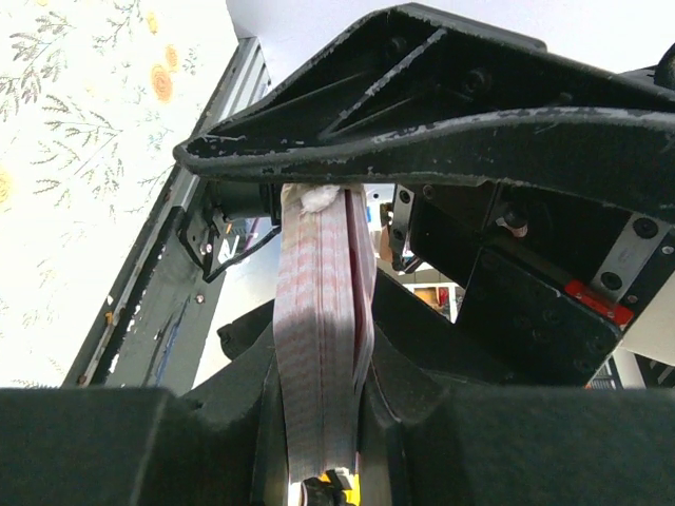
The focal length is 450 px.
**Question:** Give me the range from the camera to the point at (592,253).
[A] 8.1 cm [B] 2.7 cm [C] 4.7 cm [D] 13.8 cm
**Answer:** [D] 13.8 cm

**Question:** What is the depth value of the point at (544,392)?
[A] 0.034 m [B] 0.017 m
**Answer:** [A] 0.034 m

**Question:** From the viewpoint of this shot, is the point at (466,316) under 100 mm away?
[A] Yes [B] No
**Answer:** [B] No

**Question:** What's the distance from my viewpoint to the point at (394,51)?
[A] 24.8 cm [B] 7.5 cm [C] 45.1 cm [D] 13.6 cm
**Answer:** [D] 13.6 cm

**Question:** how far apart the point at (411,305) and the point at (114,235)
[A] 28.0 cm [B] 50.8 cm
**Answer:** [A] 28.0 cm

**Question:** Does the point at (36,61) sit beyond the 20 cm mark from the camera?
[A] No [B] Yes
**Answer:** [B] Yes

